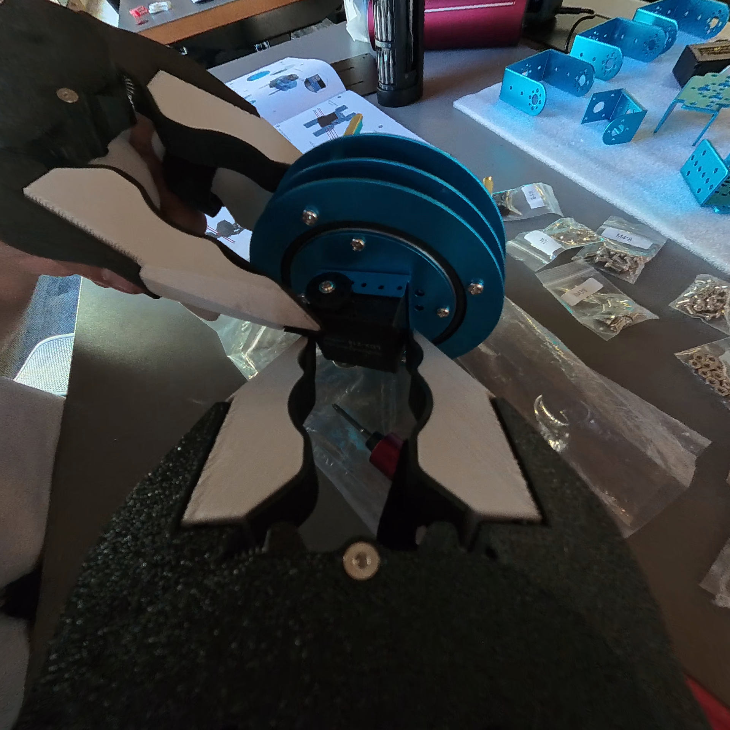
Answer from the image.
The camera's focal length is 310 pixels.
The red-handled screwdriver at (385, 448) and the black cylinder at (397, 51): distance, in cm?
41.8 centimetres

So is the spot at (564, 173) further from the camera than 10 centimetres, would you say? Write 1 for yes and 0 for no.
1

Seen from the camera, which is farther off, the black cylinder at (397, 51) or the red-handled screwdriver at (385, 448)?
the black cylinder

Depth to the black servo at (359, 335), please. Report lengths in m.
0.126 metres

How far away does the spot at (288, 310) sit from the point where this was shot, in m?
0.120 metres

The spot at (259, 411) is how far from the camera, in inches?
3.5 inches

